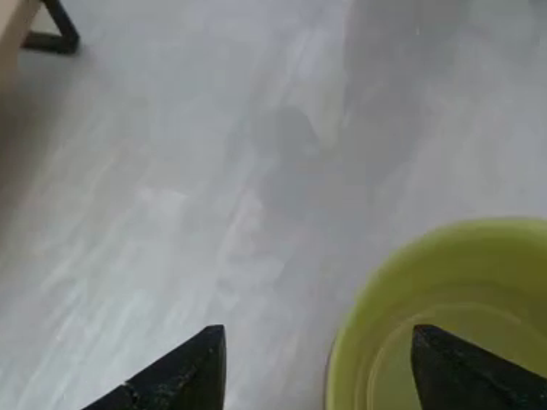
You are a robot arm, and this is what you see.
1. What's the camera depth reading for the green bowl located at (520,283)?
About 163 mm
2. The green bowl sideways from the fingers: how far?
74 mm to the right
